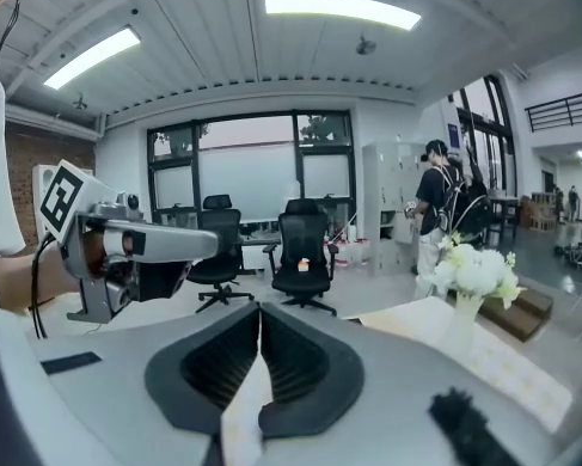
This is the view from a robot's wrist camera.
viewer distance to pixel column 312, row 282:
1.55 m
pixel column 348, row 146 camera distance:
2.78 m
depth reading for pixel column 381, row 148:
2.16 m
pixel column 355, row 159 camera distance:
2.77 m
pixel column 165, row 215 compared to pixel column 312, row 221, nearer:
pixel column 312, row 221
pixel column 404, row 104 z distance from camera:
2.47 m
